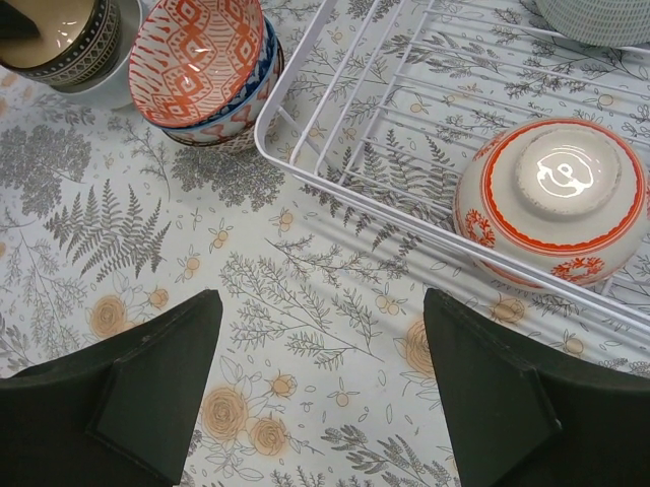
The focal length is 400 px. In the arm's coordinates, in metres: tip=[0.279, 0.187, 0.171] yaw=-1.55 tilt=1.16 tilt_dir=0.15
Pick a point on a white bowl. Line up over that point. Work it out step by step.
White bowl: at (551, 195)
Spot straight below the gripper: (385, 328)
Error right in the image ≈ 0.101 m
Error up in the image ≈ 0.059 m
Image right, in the arm's axes = (cos(yaw), sin(yaw)) = (cos(-1.55), sin(-1.55)) = (0.021, -1.000)
Image up, in the arm's axes = (-sin(yaw), cos(yaw)) = (1.000, 0.021)
Move = error right × image right + error up × image up = 0.101 × (0.021, -1.000) + 0.059 × (1.000, 0.021) = (0.061, -0.100) m
Target = tip + move = (0.279, 0.187) + (0.061, -0.100) = (0.340, 0.087) m
Length of the move = √(0.061² + (-0.100)²) = 0.117 m
Lined up before moving (within 0.02 m)? 0.117 ≥ 0.02, so no
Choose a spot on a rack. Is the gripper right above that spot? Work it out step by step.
Rack: at (413, 71)
Spot straight below the gripper: (385, 328)
Error right in the image ≈ 0.033 m
Error up in the image ≈ 0.209 m
Image right, in the arm's axes = (cos(yaw), sin(yaw)) = (cos(-1.55), sin(-1.55)) = (0.021, -1.000)
Image up, in the arm's axes = (-sin(yaw), cos(yaw)) = (1.000, 0.021)
Move = error right × image right + error up × image up = 0.033 × (0.021, -1.000) + 0.209 × (1.000, 0.021) = (0.210, -0.029) m
Target = tip + move = (0.279, 0.187) + (0.210, -0.029) = (0.489, 0.158) m
Length of the move = √(0.210² + (-0.029)²) = 0.212 m
Lined up (within 0.02 m)? 0.212 ≥ 0.02, so no
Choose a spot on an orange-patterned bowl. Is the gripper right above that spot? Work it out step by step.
Orange-patterned bowl: at (195, 53)
Spot straight below the gripper: (385, 328)
Error right in the image ≈ -0.138 m
Error up in the image ≈ 0.222 m
Image right, in the arm's axes = (cos(yaw), sin(yaw)) = (cos(-1.55), sin(-1.55)) = (0.021, -1.000)
Image up, in the arm's axes = (-sin(yaw), cos(yaw)) = (1.000, 0.021)
Move = error right × image right + error up × image up = -0.138 × (0.021, -1.000) + 0.222 × (1.000, 0.021) = (0.219, 0.143) m
Target = tip + move = (0.279, 0.187) + (0.219, 0.143) = (0.498, 0.330) m
Length of the move = √(0.219² + 0.143²) = 0.262 m
Lined up (within 0.02 m)? 0.262 ≥ 0.02, so no
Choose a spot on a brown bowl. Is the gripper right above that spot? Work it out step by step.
Brown bowl: at (75, 50)
Spot straight below the gripper: (385, 328)
Error right in the image ≈ -0.223 m
Error up in the image ≈ 0.215 m
Image right, in the arm's axes = (cos(yaw), sin(yaw)) = (cos(-1.55), sin(-1.55)) = (0.021, -1.000)
Image up, in the arm's axes = (-sin(yaw), cos(yaw)) = (1.000, 0.021)
Move = error right × image right + error up × image up = -0.223 × (0.021, -1.000) + 0.215 × (1.000, 0.021) = (0.210, 0.228) m
Target = tip + move = (0.279, 0.187) + (0.210, 0.228) = (0.489, 0.415) m
Length of the move = √(0.210² + 0.228²) = 0.310 m
Lined up (within 0.02 m)? 0.310 ≥ 0.02, so no
